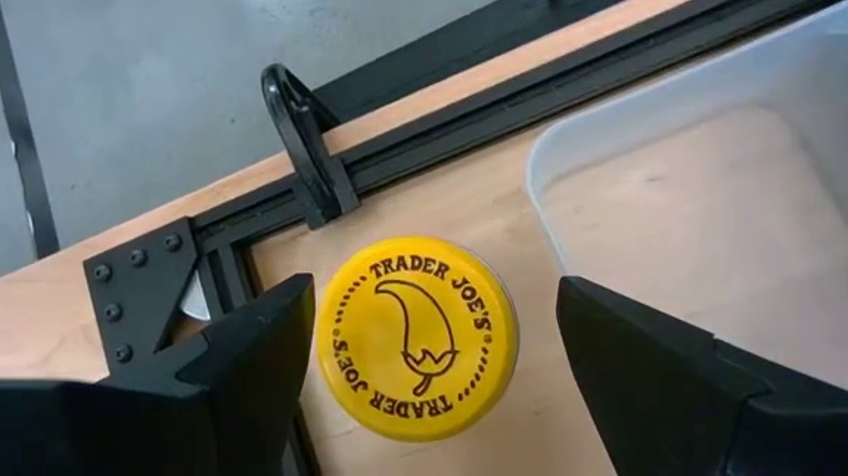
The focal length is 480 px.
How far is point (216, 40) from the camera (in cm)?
121.4
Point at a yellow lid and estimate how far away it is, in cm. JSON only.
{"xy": [418, 336], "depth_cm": 11.3}
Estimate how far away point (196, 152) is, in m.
1.19
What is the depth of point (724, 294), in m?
0.19
